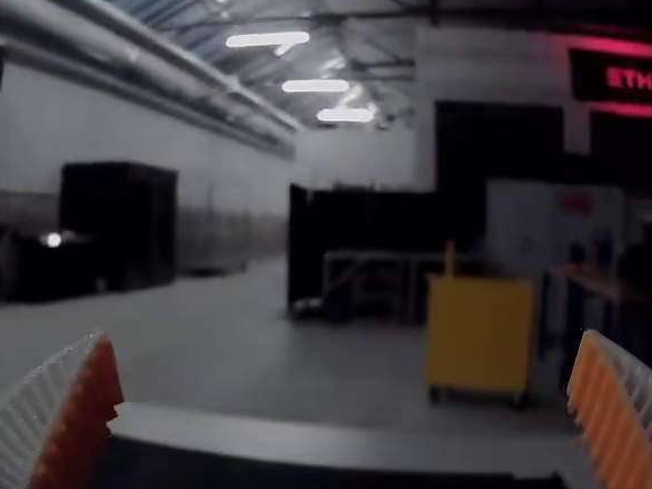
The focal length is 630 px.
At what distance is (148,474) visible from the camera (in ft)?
2.927

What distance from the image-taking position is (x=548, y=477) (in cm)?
90.7

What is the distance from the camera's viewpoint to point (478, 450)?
1.111 m

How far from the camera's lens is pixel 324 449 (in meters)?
1.118

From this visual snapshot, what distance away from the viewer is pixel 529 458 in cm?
104.2

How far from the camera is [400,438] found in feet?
3.884

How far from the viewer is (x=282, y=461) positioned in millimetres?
1004

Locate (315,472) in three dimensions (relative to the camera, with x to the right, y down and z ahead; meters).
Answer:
(-0.018, 0.374, 0.962)

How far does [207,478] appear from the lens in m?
0.904

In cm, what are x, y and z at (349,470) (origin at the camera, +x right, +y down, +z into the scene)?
(3.8, 37.5, 97.5)

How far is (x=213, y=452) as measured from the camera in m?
1.026

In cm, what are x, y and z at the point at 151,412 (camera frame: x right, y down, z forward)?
(-38.7, 37.0, 127.8)
